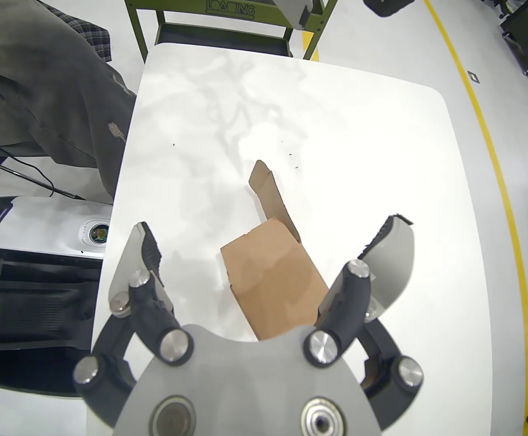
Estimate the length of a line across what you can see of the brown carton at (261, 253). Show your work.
True size ≈ 7.6 cm
Edge pixels: (227, 270), (299, 235)
Size in pixels = √((299 − 227)² + (270 − 235)²) = 80 px
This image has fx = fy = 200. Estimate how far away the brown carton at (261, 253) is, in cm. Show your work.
Distance = focal length × true size ÷ size in pixels = 200 × 7.6 ÷ 80 = 19.0 cm
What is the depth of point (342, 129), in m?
0.330
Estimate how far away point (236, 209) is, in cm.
27.8
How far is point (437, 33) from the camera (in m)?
1.602
